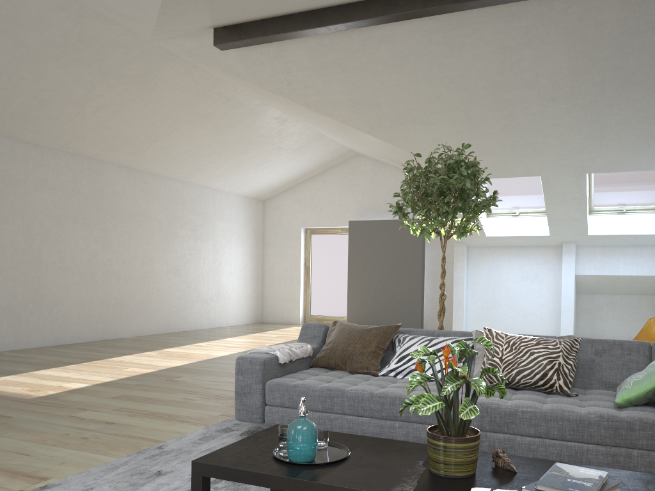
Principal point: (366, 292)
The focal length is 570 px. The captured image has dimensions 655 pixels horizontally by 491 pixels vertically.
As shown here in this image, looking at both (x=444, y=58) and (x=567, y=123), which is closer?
(x=444, y=58)

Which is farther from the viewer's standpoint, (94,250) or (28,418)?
(94,250)

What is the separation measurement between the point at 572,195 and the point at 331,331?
546 centimetres

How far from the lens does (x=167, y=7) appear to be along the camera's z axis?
4.30 m

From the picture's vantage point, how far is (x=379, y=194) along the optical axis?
11859 millimetres

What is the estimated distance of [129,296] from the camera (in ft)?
30.6

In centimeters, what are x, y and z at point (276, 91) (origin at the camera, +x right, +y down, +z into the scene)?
(-111, -247, 695)

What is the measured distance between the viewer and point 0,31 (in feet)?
18.4

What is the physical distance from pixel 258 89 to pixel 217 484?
566 cm

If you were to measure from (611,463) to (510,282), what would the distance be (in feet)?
24.9

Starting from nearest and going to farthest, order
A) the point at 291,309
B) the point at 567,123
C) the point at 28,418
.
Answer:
the point at 28,418 < the point at 567,123 < the point at 291,309

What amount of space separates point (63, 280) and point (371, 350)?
630 centimetres

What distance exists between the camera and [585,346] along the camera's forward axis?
3417 mm

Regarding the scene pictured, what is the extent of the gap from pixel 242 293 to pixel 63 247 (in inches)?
176

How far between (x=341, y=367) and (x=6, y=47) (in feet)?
16.7

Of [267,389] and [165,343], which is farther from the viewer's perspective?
[165,343]

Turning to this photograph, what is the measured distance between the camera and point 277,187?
12.3 m

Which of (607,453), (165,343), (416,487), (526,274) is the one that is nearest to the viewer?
(416,487)

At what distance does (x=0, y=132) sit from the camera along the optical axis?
23.6 feet

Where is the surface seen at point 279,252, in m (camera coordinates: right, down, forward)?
(-1.96, -0.90, 12.80)

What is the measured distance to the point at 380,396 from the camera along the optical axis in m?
3.06

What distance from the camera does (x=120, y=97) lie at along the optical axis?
7.31 metres

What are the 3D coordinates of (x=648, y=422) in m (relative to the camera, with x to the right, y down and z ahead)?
(1.28, 0.59, 2.57)
